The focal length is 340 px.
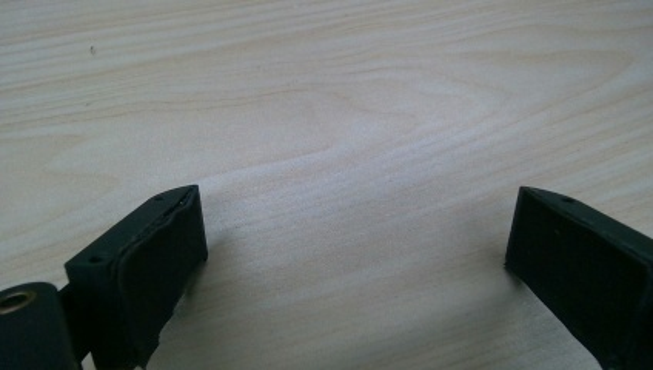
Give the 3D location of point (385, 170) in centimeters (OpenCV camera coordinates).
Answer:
(2.0, -0.5, 11.5)

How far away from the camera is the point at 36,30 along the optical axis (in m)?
0.15

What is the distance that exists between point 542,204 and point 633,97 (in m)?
0.10

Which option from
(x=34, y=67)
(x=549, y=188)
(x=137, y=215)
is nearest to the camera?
(x=137, y=215)

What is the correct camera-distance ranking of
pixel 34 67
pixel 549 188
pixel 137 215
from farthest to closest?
1. pixel 34 67
2. pixel 549 188
3. pixel 137 215

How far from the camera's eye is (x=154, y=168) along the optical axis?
0.12 metres

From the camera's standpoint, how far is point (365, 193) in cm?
11.1

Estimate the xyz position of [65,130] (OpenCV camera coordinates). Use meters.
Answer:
(-0.096, -0.020, 0.122)

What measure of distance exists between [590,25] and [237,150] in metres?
0.16

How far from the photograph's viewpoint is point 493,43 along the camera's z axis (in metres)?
0.14

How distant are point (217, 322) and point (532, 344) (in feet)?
0.28

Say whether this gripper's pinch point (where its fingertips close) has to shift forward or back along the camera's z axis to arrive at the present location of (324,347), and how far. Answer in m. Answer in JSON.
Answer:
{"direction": "back", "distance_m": 0.023}

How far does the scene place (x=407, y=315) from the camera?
94 mm

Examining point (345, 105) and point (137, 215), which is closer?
point (137, 215)

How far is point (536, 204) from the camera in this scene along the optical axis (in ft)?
0.24

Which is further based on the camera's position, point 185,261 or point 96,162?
point 96,162

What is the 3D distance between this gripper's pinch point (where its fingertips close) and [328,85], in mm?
51

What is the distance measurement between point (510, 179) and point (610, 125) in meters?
0.05

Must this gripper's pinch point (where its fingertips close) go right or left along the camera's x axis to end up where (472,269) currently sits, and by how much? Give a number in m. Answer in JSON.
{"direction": "right", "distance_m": 0.034}

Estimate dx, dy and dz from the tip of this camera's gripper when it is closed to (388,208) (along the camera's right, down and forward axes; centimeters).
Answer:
(1.1, 0.0, -0.5)

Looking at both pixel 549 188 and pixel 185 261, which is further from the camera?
pixel 549 188

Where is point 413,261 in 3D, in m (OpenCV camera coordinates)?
(0.026, 0.023, 0.101)

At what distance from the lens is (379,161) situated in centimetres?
11.6

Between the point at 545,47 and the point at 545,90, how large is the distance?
25mm

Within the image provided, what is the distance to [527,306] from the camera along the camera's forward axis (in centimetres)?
9.5

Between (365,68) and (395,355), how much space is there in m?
0.10

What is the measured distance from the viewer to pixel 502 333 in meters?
0.09
